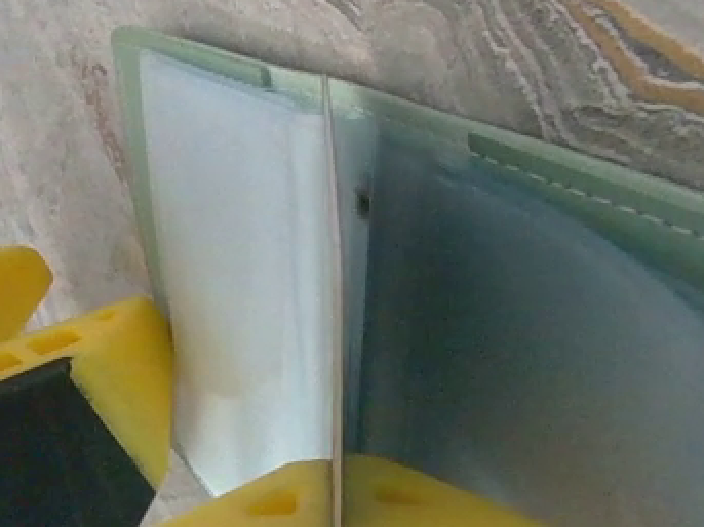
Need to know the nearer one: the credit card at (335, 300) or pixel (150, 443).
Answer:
credit card at (335, 300)
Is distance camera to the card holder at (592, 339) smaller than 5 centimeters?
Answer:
nope
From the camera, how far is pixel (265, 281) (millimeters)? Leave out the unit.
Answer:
136
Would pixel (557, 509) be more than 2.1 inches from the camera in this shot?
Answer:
yep
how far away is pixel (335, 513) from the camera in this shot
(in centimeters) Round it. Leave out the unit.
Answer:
8
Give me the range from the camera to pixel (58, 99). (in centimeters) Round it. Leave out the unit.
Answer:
24
